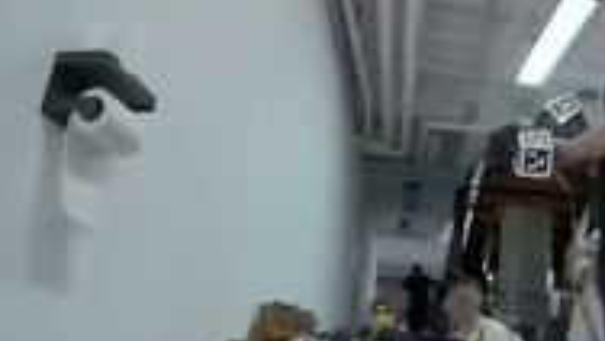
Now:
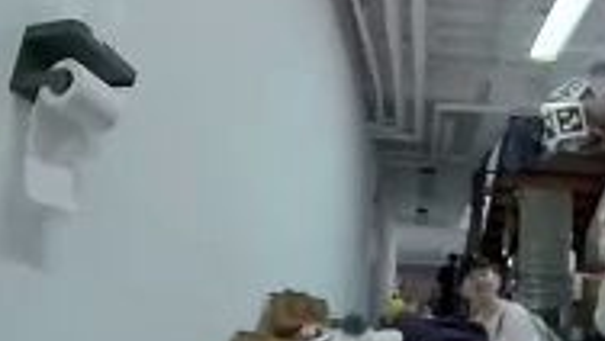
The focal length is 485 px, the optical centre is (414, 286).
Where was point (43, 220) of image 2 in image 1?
[67, 237]
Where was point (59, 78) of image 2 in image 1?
[89, 106]
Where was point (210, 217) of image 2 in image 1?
[210, 231]
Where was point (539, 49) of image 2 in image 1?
[526, 73]
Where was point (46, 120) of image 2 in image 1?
[77, 144]
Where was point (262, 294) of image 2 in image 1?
[253, 306]
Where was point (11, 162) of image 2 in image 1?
[41, 182]
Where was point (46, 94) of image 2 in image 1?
[77, 120]
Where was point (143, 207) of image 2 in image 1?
[151, 222]
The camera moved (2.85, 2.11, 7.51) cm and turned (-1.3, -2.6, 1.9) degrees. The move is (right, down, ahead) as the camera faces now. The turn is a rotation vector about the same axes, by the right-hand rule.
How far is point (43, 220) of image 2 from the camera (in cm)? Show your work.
Same point in image 1: (67, 237)
Lens distortion: too large to triangulate
Depth ≈ 63.1 cm
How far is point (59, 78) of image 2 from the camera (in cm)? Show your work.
Same point in image 1: (89, 106)
Lens distortion: too large to triangulate
Depth ≈ 54.0 cm
